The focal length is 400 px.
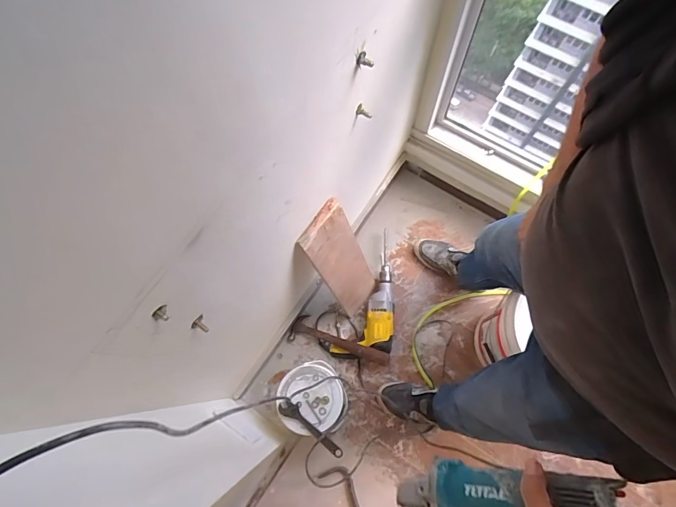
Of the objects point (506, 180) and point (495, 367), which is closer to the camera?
point (495, 367)

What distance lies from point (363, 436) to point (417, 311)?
0.410 m

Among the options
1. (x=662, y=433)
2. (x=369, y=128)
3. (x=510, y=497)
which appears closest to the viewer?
(x=662, y=433)

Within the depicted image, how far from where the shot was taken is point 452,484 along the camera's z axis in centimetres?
49.5

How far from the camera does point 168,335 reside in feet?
1.967

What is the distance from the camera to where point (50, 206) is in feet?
1.373

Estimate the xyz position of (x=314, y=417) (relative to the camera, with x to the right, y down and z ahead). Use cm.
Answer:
(-5.9, 41.5, 100.6)

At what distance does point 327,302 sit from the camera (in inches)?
50.48

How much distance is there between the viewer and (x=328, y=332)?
1261 mm

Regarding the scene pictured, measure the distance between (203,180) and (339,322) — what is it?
85.6 centimetres

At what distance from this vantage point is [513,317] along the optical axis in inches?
35.49

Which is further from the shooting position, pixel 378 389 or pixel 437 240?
pixel 437 240

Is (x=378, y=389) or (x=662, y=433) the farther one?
(x=378, y=389)

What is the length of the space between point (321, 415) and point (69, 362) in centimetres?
68.0

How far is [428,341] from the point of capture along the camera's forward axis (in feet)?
4.088

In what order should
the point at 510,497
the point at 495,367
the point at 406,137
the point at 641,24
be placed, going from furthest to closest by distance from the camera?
1. the point at 406,137
2. the point at 495,367
3. the point at 510,497
4. the point at 641,24

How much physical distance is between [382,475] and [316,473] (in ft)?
0.625

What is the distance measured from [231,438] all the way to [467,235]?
948 millimetres

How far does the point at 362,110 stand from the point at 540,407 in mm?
590

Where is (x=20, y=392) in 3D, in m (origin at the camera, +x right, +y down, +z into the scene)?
(-0.332, 0.146, 0.417)

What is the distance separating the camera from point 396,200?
1.369m

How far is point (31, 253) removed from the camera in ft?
1.382

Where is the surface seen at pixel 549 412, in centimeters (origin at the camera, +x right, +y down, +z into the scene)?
(28.1, 21.2, 53.0)
